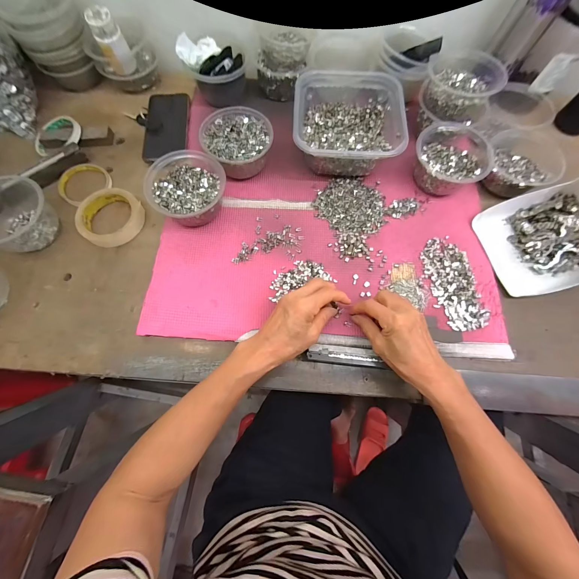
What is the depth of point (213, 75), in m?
0.451
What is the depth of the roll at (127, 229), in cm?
43.6
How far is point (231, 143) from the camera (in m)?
0.421
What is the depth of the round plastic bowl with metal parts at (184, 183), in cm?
42.1
